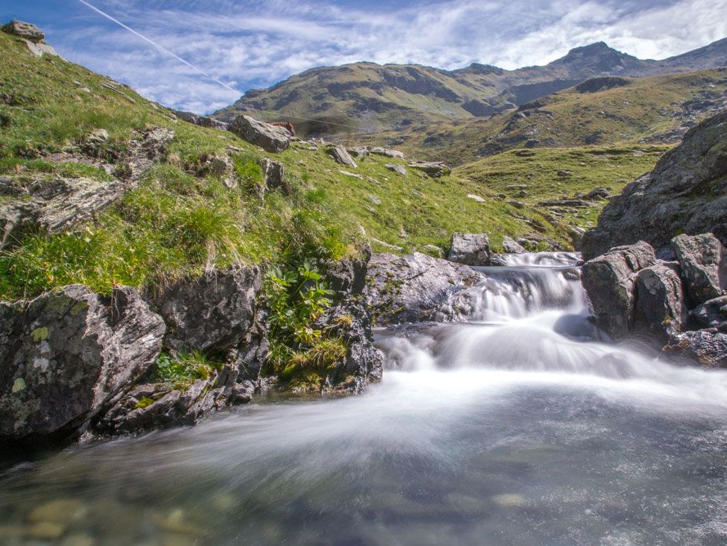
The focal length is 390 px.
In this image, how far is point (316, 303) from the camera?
996cm

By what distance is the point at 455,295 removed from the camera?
52.5 feet

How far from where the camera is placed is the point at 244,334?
8401 millimetres

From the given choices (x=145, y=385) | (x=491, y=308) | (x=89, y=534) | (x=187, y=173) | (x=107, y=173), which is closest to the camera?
(x=89, y=534)

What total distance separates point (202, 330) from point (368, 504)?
4575mm

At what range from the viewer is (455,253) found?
67.3 ft

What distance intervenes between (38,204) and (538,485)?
904 centimetres

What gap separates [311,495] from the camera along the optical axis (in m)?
5.15

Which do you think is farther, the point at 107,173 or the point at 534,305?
the point at 534,305

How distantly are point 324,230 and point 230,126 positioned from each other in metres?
22.6

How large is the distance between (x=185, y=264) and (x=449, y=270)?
12.2 meters

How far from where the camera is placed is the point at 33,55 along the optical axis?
2221 centimetres

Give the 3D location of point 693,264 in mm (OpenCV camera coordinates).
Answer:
(10724, -270, 12335)

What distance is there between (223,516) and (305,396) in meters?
3.92

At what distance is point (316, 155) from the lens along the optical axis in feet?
96.9

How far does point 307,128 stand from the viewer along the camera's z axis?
72.1ft

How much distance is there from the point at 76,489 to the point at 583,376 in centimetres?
1099

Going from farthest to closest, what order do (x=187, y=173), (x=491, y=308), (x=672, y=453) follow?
1. (x=491, y=308)
2. (x=187, y=173)
3. (x=672, y=453)

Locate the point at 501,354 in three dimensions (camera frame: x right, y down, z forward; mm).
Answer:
(4215, 2458, 11780)

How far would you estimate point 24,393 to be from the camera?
586 centimetres

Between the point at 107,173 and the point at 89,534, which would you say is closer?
the point at 89,534

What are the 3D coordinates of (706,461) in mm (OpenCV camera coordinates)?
(5079, 2778, 5597)

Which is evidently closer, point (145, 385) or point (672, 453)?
point (672, 453)
